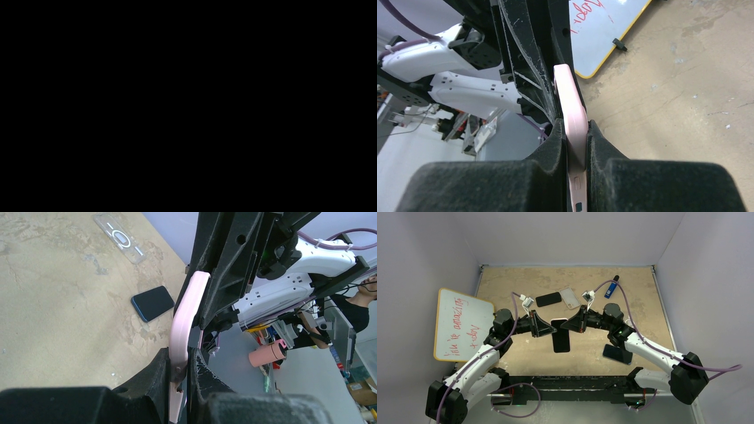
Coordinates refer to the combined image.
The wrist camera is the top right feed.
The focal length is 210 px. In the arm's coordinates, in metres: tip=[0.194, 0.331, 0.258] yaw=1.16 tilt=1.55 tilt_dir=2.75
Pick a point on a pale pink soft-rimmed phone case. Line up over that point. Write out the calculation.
Pale pink soft-rimmed phone case: pixel (570, 93)
Going straight down, the gripper lands at: (697, 187)
Gap right in the picture ~ 0.019 m (as if seen from straight overhead; perspective puts the point's pixel left of the landing spot)
Gap up in the picture ~ 0.002 m
Picture right, in the arm's axes = (cos(yaw), sin(yaw)) = (cos(1.16), sin(1.16)) = (0.399, 0.917)
Picture up, in the arm's axes = (-sin(yaw), cos(yaw)) = (-0.917, 0.399)
Move = gap right * picture right + gap up * picture up = 0.019 * (0.399, 0.917) + 0.002 * (-0.917, 0.399) = (0.006, 0.018) m
New position = tip + move = (0.194, 0.331) + (0.006, 0.018) = (0.200, 0.349) m
Length of the move = sqrt(0.006**2 + 0.018**2) = 0.019 m
Lined up before moving (within 0.02 m)? 0.019 < 0.02, so yes
